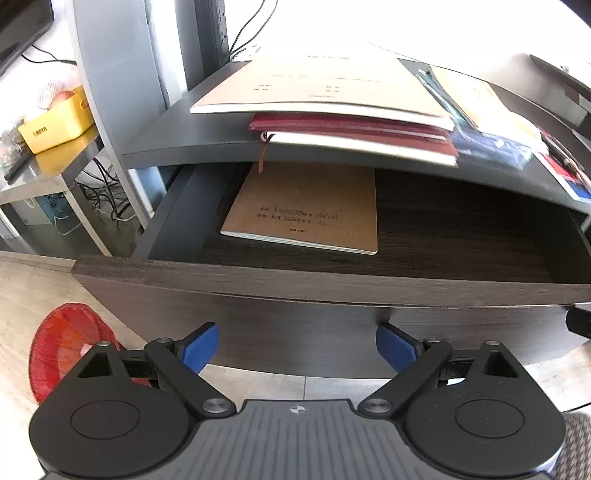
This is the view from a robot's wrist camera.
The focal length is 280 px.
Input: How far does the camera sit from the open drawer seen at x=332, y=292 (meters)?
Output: Looks like 0.129 m.
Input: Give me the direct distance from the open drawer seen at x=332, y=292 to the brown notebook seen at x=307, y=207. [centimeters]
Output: Somewhere around 21.7 cm.
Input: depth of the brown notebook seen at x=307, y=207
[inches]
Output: Its depth is about 13.0 in.
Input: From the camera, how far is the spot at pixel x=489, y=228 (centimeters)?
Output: That's 31.2 cm.
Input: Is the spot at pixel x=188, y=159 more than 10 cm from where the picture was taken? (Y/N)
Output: Y
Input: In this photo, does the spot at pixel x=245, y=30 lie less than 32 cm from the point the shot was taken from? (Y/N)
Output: N
